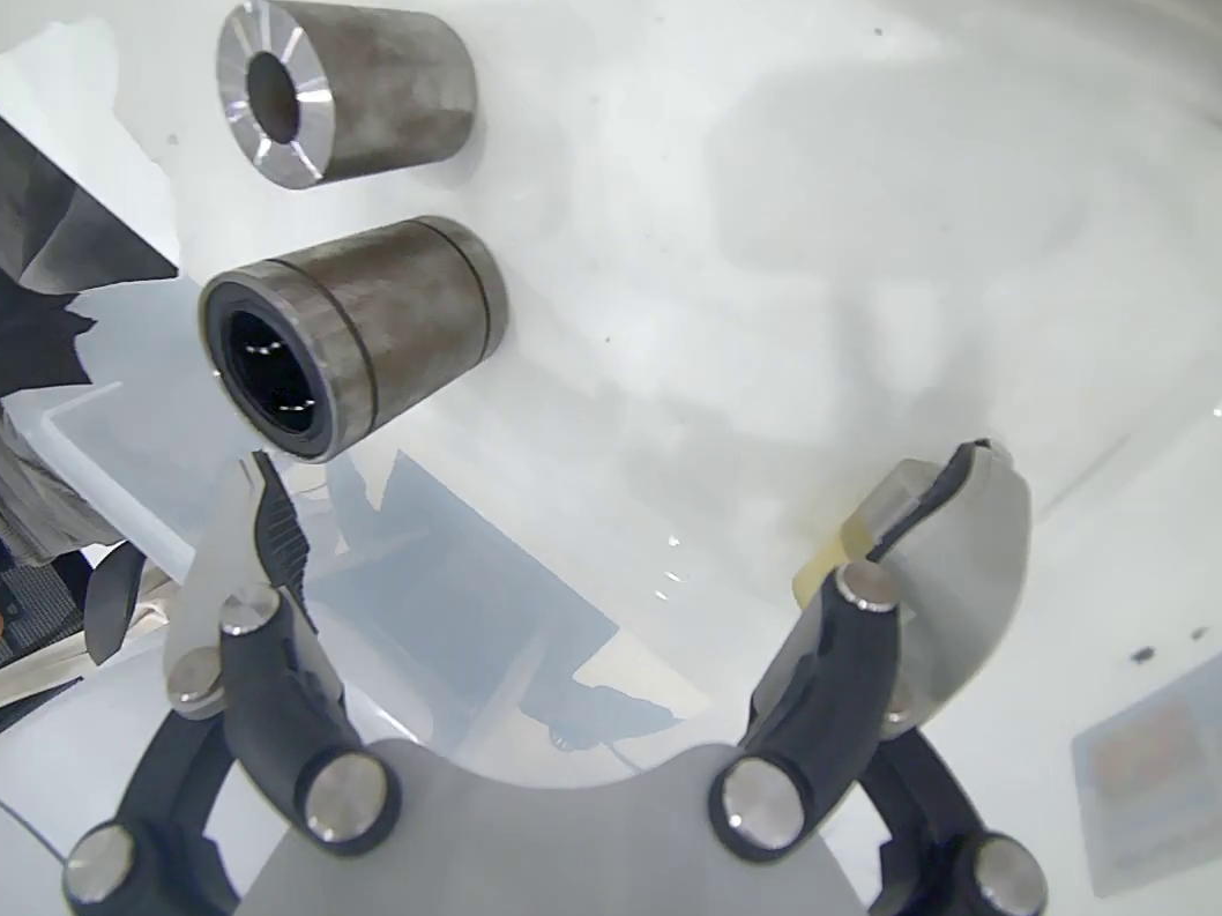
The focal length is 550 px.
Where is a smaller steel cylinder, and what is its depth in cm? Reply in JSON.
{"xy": [330, 339], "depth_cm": 12.6}
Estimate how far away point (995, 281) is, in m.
0.110
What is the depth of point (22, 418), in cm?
17.3
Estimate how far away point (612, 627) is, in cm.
22.8
